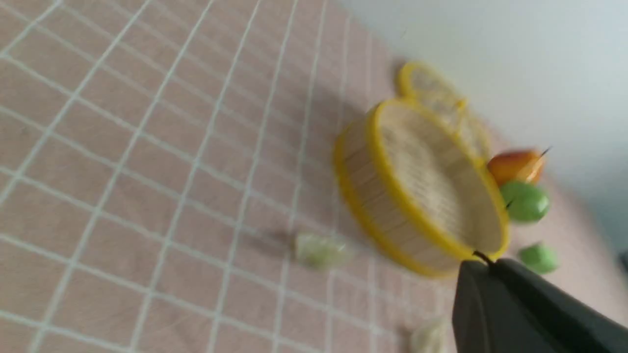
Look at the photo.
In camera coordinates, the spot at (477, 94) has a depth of 87 centimeters.
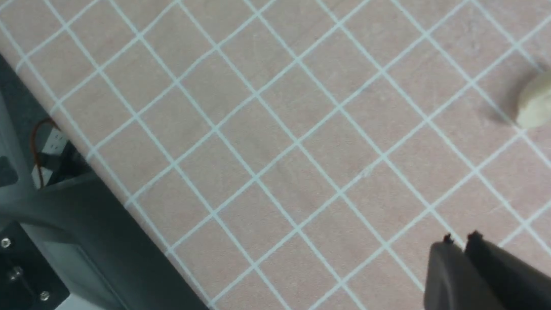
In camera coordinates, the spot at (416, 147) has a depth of 32 centimeters.
